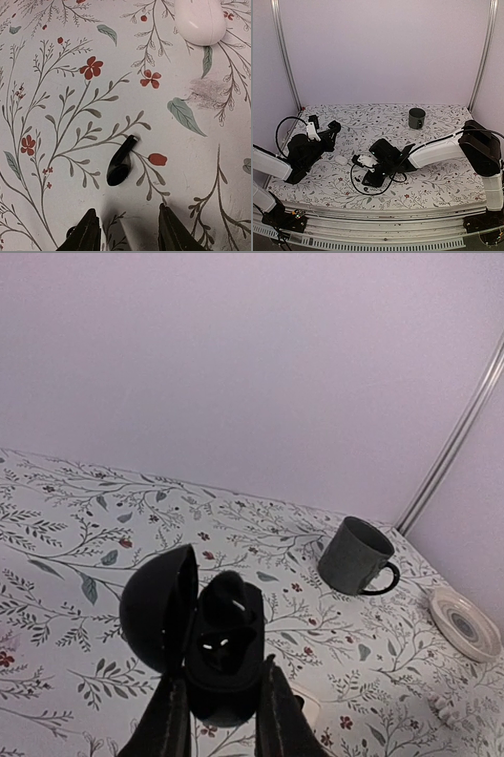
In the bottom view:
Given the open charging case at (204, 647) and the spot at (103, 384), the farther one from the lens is the spot at (103, 384).
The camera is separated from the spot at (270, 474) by 649 mm.
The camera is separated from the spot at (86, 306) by 370 mm.
